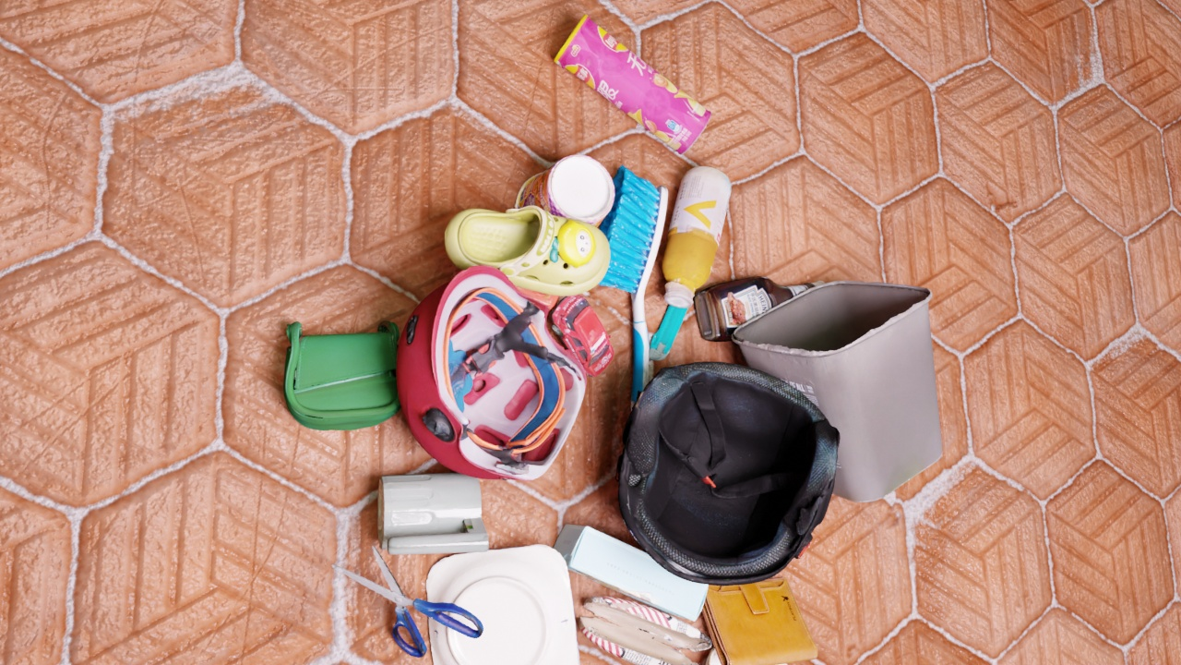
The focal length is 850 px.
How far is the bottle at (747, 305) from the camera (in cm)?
114.2
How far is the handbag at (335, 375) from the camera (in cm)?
93.2
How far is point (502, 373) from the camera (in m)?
0.845
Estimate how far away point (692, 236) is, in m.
1.067
